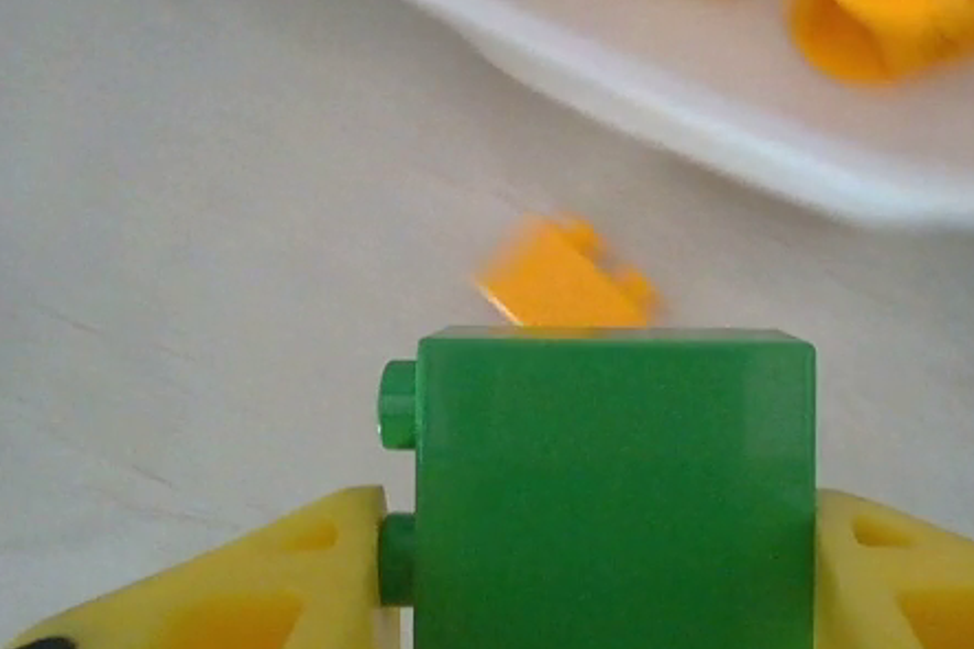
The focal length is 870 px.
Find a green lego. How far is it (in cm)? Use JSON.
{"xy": [616, 511], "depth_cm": 7.8}
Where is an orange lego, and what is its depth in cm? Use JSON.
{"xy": [546, 282], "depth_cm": 17.3}
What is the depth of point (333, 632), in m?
0.064
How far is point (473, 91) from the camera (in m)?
0.198
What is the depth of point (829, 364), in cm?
17.8
